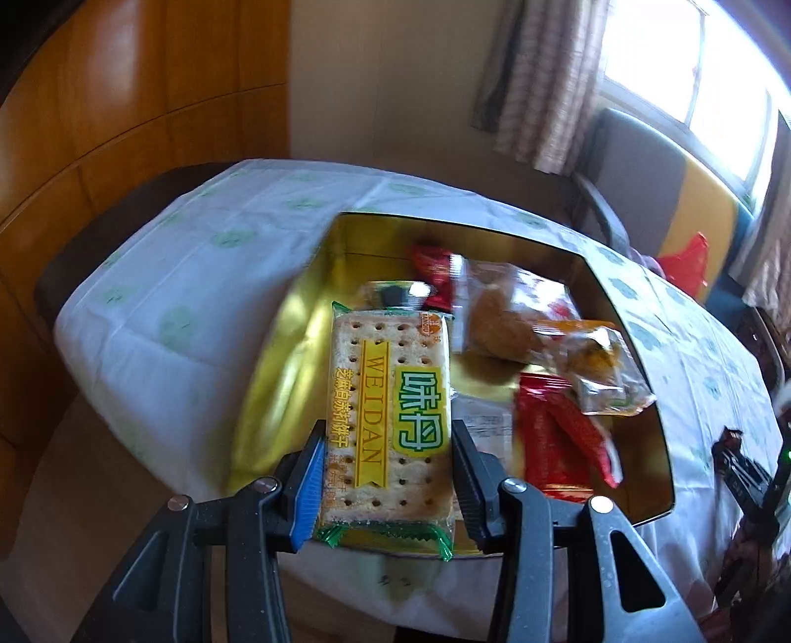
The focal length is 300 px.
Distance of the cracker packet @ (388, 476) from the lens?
9.9cm.

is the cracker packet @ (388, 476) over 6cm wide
no

